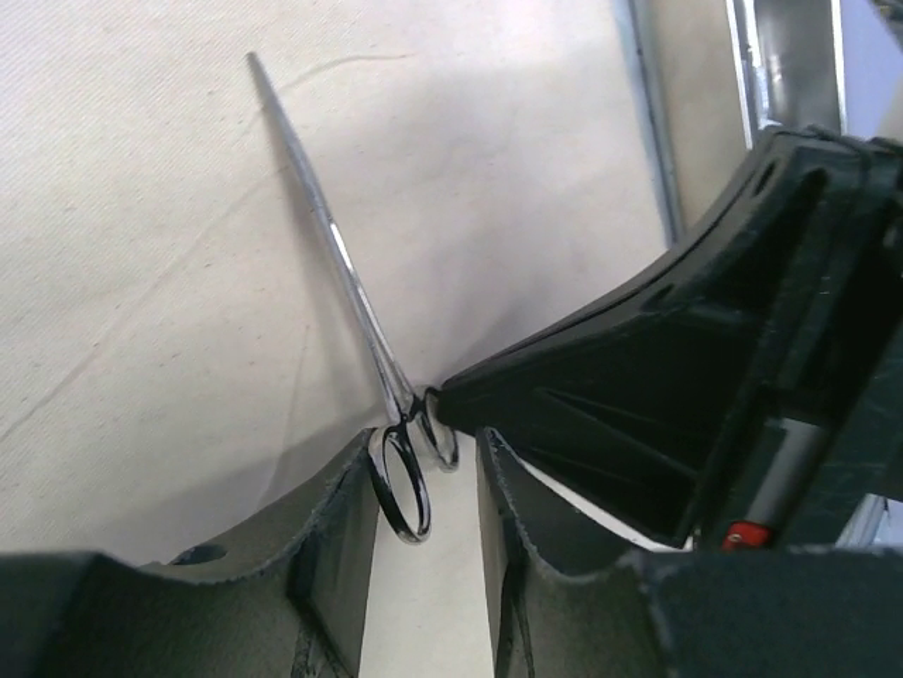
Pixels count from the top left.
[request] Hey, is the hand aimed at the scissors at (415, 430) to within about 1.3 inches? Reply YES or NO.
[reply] YES
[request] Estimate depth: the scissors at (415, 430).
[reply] 6.7 inches
